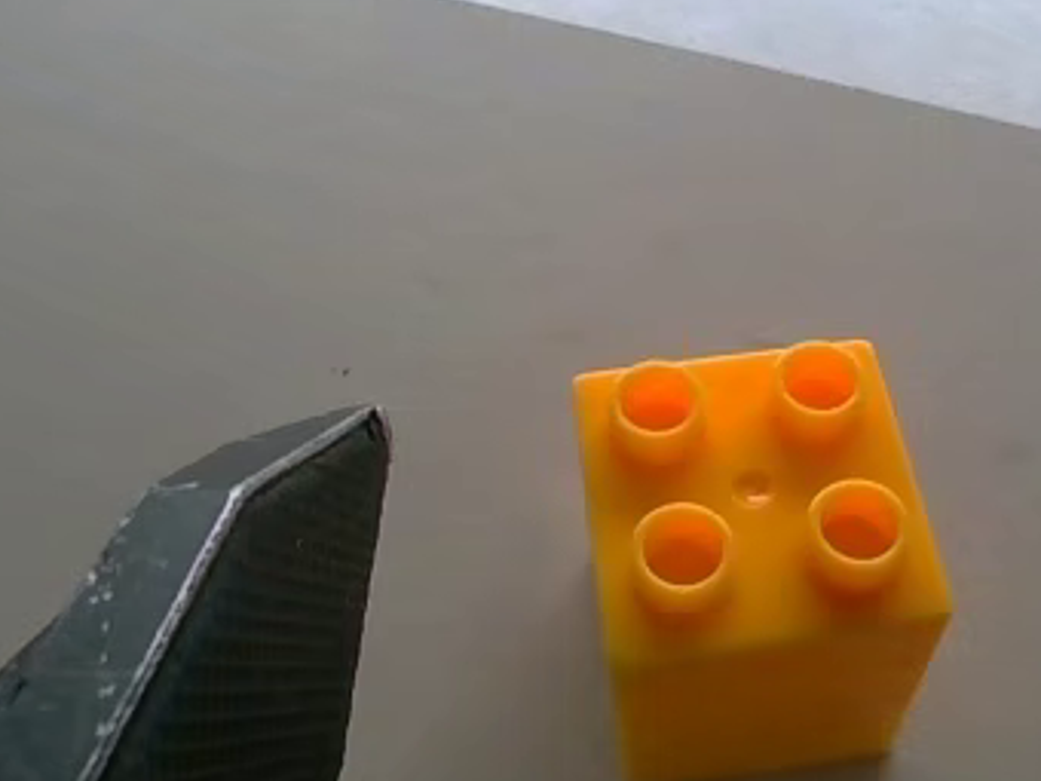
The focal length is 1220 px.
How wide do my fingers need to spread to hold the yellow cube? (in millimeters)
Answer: The real width of the yellow cube is roughly 31 mm.
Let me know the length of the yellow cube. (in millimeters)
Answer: Physically, the yellow cube is about 45 mm in length.
